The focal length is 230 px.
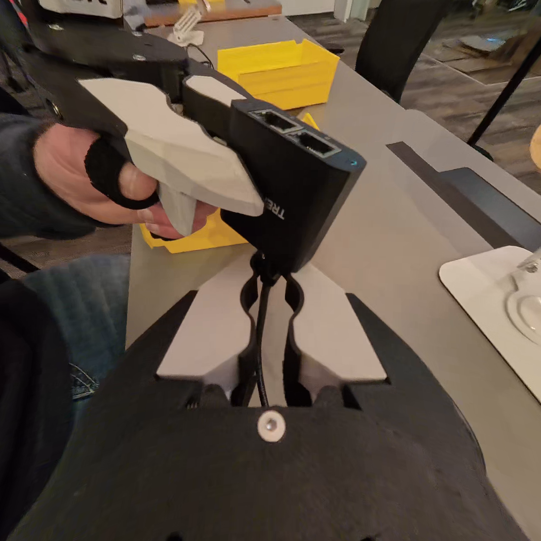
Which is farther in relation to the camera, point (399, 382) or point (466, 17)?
point (466, 17)

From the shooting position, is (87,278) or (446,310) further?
(87,278)

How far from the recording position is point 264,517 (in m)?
0.04

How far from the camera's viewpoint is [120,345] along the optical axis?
0.32 meters

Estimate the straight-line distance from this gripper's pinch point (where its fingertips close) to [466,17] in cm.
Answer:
616.0

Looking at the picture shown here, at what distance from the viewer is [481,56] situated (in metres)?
2.73

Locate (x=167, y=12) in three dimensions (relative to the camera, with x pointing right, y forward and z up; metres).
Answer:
(-0.556, 1.221, 1.390)

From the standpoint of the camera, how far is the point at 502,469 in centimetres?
22.3

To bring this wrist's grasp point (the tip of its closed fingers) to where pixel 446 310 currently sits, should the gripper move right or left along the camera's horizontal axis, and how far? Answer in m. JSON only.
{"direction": "right", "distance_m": 0.244}

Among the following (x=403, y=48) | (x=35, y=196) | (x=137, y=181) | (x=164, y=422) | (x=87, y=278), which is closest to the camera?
(x=164, y=422)

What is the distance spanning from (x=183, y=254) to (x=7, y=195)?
0.718 ft

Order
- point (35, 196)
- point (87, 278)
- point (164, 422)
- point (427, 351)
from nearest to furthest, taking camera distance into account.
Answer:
point (164, 422) → point (35, 196) → point (427, 351) → point (87, 278)

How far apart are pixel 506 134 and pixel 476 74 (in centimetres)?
127.8

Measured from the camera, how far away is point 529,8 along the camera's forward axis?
3.52 metres

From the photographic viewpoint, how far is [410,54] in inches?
33.37

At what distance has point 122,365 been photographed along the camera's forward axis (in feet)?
0.22

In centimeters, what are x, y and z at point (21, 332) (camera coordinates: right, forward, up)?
(-30.8, 28.1, -7.7)

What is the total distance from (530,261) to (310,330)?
1.368ft

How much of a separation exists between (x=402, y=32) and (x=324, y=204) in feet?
4.31

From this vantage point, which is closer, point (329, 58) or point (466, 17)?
point (329, 58)

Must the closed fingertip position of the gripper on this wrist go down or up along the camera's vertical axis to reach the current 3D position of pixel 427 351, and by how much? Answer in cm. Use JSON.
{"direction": "down", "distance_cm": 11.6}

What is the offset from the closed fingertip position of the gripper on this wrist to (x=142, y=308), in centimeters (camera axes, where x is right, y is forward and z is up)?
(-18.2, 17.1, -6.9)

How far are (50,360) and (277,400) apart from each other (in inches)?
10.77

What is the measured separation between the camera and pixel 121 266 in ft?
1.26

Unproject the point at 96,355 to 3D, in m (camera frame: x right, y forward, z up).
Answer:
(-0.230, 0.300, -0.113)

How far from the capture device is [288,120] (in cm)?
8.1

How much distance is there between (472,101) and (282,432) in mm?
3277
